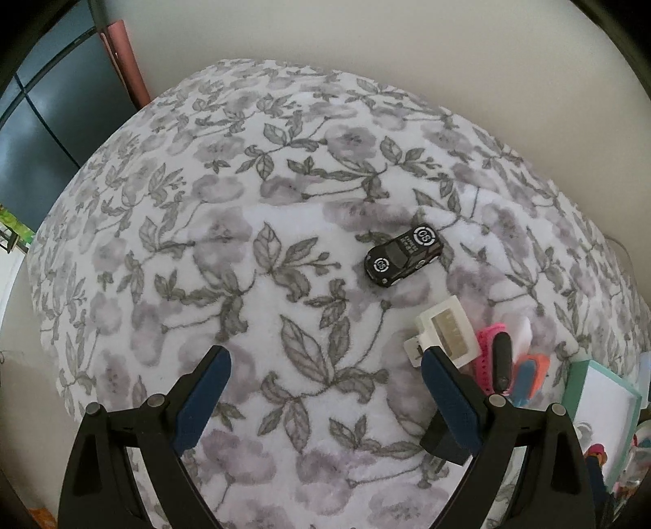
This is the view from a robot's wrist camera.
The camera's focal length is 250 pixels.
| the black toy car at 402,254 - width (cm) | 3.3 |
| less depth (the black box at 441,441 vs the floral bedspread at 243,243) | black box |
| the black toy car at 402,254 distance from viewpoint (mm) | 187 |
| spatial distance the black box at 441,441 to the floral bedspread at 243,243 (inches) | 9.0 |
